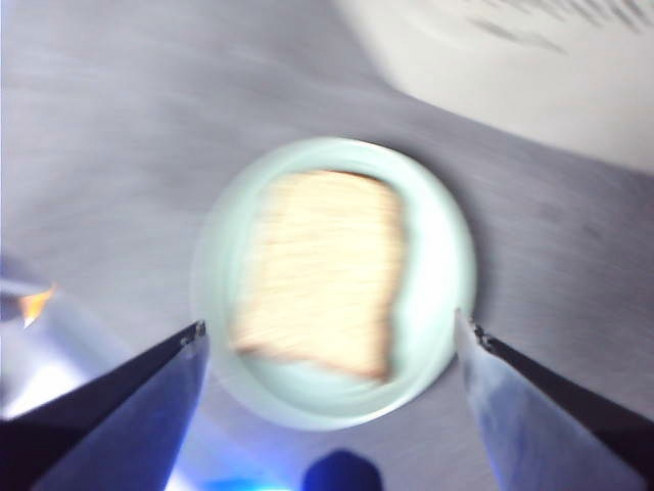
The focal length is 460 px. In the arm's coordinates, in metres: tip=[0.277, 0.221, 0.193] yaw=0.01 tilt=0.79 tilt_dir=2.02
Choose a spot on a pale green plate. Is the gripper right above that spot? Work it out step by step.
Pale green plate: pixel (425, 331)
Where the gripper would land: (442, 372)
Error right in the image: about -0.009 m
Error up in the image: about 0.025 m
Image right, in the arm's axes = (cos(yaw), sin(yaw)) = (cos(0.01), sin(0.01)) = (1.000, 0.010)
Image up, in the arm's axes = (-sin(yaw), cos(yaw)) = (-0.010, 1.000)
Move = error right * image right + error up * image up = -0.009 * (1.000, 0.010) + 0.025 * (-0.010, 1.000) = (-0.009, 0.025) m
Target = tip + move = (0.277, 0.221) + (-0.009, 0.025) = (0.268, 0.246) m
Length of the move = sqrt((-0.009)^2 + 0.025^2) = 0.027 m
Lined up (within 0.02 m)? 0.027 >= 0.02, so no
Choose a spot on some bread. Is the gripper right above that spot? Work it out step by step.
Bread: pixel (325, 266)
Where the gripper would land: (442, 372)
Error right in the image: about -0.072 m
Error up in the image: about 0.070 m
Image right, in the arm's axes = (cos(yaw), sin(yaw)) = (cos(0.01), sin(0.01)) = (1.000, 0.010)
Image up, in the arm's axes = (-sin(yaw), cos(yaw)) = (-0.010, 1.000)
Move = error right * image right + error up * image up = -0.072 * (1.000, 0.010) + 0.070 * (-0.010, 1.000) = (-0.073, 0.069) m
Target = tip + move = (0.277, 0.221) + (-0.073, 0.069) = (0.204, 0.290) m
Length of the move = sqrt((-0.073)^2 + 0.069^2) = 0.100 m
Lined up (within 0.02 m)? 0.100 >= 0.02, so no
